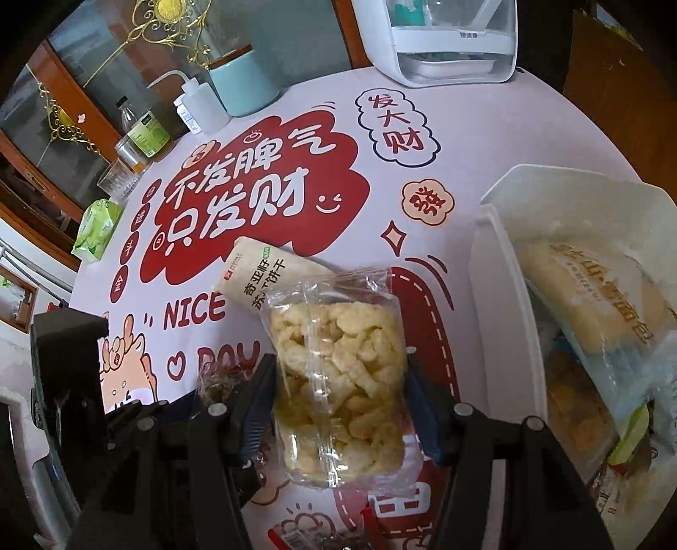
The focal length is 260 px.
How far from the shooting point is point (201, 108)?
35.3 centimetres

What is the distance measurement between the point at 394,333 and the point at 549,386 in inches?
4.58

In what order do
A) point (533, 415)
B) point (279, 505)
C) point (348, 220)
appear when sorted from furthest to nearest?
point (348, 220) → point (279, 505) → point (533, 415)

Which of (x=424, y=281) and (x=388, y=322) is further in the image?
(x=424, y=281)

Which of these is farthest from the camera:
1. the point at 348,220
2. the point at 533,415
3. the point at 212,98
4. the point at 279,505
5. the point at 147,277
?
the point at 212,98

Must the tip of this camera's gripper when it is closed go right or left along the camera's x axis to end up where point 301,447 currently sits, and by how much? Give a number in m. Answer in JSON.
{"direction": "left", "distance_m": 0.018}

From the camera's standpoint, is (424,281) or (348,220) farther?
(348,220)

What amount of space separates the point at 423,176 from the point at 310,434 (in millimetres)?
240

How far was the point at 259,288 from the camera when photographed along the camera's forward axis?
206 mm

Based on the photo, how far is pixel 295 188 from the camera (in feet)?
0.864

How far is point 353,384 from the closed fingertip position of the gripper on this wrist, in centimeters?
3.0

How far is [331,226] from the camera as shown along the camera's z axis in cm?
23.1

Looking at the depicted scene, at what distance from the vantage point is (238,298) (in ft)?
0.688

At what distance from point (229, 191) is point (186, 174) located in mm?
154

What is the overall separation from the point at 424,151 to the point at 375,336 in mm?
236

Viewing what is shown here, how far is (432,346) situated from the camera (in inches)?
6.73

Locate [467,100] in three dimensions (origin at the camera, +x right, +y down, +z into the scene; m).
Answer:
(0.191, -0.285, 0.273)

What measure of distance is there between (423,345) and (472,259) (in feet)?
0.230

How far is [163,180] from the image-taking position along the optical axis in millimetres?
383

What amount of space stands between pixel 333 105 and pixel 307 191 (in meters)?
0.196

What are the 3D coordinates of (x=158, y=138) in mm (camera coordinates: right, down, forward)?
(-403, -341, 397)

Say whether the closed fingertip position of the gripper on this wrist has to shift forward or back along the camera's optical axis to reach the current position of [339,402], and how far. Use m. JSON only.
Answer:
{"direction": "back", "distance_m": 0.031}

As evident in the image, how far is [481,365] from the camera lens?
15.6cm

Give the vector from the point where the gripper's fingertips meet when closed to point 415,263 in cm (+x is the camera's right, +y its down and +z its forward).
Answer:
(5.9, -5.8, 6.8)

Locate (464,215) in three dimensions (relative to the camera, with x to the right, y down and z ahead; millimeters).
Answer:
(111, -67, 203)

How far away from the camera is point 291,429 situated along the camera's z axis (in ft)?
0.328
